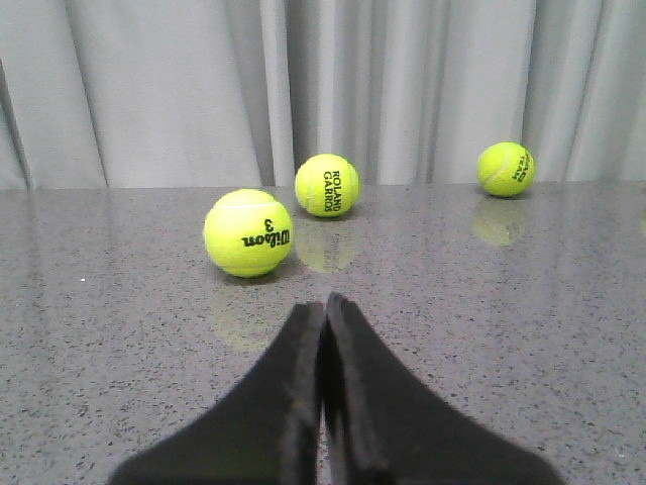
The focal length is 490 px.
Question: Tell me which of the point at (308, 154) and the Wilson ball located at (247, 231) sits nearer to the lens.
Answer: The Wilson ball located at (247, 231).

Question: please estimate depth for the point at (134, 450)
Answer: 8.8 inches.

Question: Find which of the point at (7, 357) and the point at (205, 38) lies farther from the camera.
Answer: The point at (205, 38).

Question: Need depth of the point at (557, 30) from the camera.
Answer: 24.9 inches.

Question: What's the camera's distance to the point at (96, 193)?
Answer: 24.7 inches.

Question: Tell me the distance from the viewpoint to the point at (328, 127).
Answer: 25.3 inches.

